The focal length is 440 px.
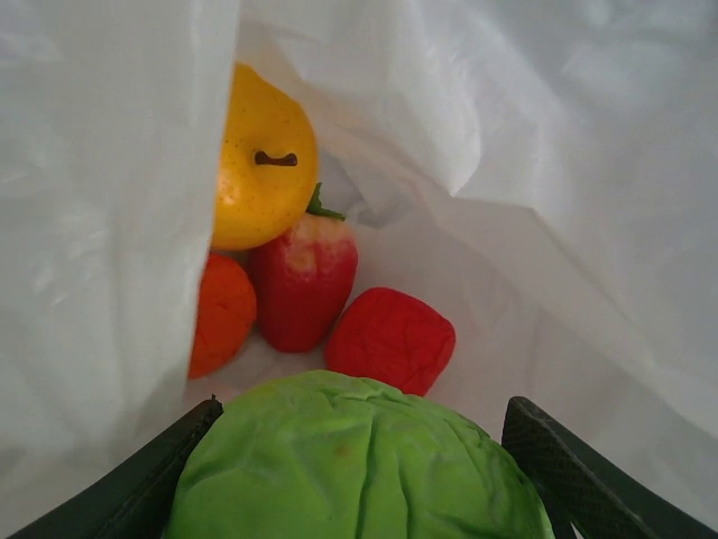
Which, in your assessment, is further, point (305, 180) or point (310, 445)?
point (305, 180)

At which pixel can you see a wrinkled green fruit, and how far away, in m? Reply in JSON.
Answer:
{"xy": [353, 438], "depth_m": 0.072}

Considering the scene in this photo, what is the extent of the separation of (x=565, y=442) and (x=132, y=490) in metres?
0.066

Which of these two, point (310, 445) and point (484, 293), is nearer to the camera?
point (310, 445)

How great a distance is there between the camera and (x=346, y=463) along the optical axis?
0.222 feet

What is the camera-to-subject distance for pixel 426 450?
0.073 m

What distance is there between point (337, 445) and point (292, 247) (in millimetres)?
143

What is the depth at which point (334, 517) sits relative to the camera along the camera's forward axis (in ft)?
0.202

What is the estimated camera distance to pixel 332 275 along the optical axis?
216mm

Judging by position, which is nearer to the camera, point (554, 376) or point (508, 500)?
point (508, 500)

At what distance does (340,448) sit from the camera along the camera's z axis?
0.070m

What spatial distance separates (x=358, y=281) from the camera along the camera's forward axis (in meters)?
0.266

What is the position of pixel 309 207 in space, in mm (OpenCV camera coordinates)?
(-25, -32, 222)

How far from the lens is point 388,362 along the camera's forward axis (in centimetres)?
20.2

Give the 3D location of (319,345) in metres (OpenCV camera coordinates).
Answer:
(-0.021, 0.040, 0.238)

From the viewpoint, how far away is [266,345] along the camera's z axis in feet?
0.762

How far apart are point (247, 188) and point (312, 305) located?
0.218 feet

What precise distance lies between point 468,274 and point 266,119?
192 millimetres
